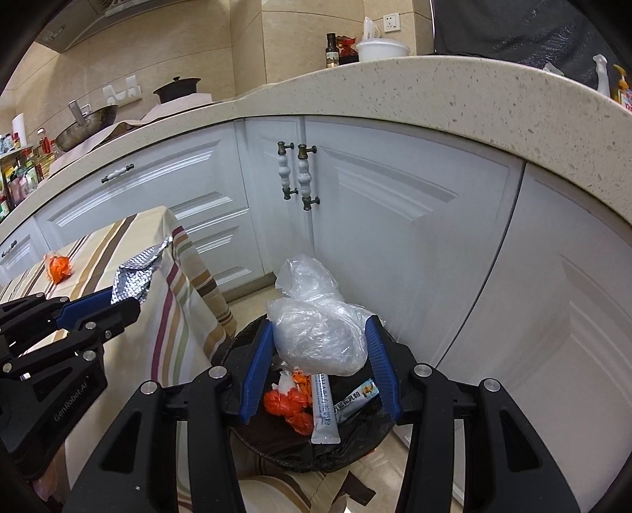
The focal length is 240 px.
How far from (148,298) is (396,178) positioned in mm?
300

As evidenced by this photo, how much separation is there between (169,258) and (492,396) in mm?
346

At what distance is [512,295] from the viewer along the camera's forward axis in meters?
0.159

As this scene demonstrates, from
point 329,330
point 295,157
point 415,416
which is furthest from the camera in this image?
point 295,157

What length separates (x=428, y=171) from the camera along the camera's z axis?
0.197 meters

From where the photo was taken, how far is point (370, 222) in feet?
1.019

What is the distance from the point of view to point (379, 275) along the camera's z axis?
33.5 cm

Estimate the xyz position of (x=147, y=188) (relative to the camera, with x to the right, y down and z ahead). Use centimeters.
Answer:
(-51.7, -23.1, 57.1)

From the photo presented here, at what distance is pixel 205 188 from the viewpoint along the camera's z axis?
0.683m

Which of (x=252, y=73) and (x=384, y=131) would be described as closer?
(x=384, y=131)

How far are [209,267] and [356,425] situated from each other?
29.68 inches

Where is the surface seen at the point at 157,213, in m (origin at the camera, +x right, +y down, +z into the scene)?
(-0.295, -0.094, 0.362)

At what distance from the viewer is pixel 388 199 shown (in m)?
0.263

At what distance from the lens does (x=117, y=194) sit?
51.6 centimetres

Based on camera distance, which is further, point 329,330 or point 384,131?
point 384,131

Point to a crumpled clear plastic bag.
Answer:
(316,328)

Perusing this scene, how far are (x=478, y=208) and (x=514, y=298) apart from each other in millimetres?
85

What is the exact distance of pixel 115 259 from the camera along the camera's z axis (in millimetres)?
250

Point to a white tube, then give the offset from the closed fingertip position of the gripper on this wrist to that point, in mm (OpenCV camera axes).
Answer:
(323, 410), offset (5, 181, 187)

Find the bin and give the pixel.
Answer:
[245,429]
